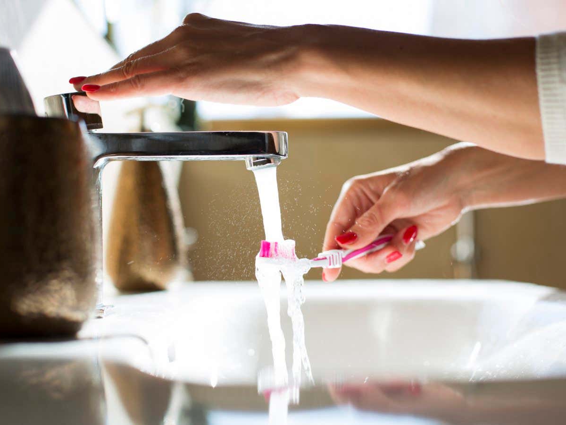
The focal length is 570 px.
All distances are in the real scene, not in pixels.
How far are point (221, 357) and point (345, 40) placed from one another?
27 cm

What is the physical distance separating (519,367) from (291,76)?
251 millimetres

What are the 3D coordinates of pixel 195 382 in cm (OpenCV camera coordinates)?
(-4, 8, 27)

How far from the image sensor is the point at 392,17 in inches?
33.7

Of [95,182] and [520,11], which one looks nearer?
[95,182]

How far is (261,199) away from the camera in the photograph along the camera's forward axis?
422 millimetres

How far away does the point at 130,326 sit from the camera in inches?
17.0

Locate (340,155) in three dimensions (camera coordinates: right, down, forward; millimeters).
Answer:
(96, -95, 953)

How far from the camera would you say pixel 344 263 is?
0.54m

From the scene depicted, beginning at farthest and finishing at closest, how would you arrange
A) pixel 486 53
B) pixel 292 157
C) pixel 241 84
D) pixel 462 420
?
pixel 292 157 → pixel 241 84 → pixel 486 53 → pixel 462 420

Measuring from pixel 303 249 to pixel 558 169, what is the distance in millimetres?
299

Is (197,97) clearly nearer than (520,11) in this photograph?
Yes

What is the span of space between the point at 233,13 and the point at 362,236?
0.36 metres

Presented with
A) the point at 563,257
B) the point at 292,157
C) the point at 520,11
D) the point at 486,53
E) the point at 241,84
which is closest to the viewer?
the point at 486,53

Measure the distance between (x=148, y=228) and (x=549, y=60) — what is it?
43 centimetres

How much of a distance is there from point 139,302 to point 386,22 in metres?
0.54

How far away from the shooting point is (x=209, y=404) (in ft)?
0.74

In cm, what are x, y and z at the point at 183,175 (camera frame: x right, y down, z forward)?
(-13, -5, 73)

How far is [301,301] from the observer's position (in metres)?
0.46

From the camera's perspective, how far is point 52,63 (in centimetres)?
51

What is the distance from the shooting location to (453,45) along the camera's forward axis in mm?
339

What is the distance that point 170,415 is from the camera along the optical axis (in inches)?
8.5
